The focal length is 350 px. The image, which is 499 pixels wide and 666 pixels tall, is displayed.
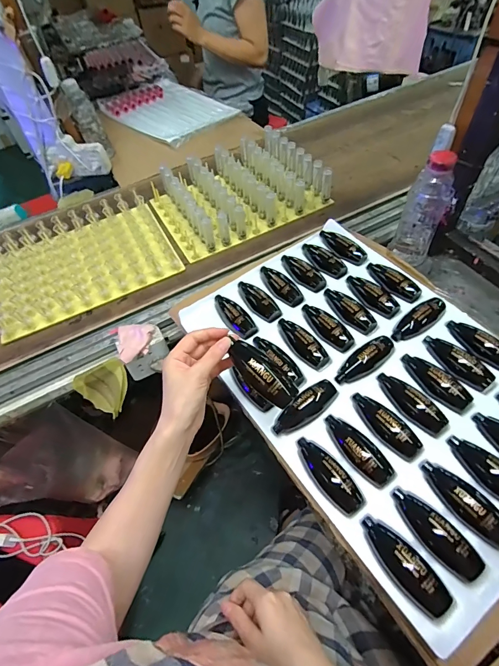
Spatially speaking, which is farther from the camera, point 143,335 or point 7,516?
point 7,516

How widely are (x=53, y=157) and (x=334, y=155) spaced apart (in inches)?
30.75

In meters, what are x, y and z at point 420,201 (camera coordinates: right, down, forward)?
(0.283, -0.218, 0.581)

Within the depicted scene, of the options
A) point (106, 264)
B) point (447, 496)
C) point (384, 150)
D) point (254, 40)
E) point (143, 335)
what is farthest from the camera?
point (254, 40)

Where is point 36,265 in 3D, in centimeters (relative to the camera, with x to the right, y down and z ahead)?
(-47.9, -15.1, 79.0)

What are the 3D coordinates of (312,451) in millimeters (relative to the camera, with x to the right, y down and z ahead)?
(83, 156, 464)

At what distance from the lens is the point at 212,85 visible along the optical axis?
4.717 ft

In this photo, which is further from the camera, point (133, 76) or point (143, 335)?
point (133, 76)

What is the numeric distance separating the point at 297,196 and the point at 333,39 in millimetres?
352

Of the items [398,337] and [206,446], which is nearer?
[398,337]

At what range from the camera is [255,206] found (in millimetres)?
857

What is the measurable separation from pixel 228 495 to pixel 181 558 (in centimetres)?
23.8

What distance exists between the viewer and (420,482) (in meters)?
0.427

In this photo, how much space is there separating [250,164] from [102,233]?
43.2 centimetres

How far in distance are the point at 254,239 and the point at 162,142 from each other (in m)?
0.490

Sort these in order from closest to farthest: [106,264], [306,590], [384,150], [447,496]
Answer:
1. [447,496]
2. [306,590]
3. [106,264]
4. [384,150]

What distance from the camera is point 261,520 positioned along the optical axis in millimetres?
1160

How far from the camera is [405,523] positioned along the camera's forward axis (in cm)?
40.6

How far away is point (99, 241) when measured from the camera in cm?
83.2

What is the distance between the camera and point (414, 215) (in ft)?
1.953

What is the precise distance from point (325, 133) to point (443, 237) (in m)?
0.627

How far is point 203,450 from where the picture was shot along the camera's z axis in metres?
1.144

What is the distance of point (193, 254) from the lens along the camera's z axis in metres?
0.795
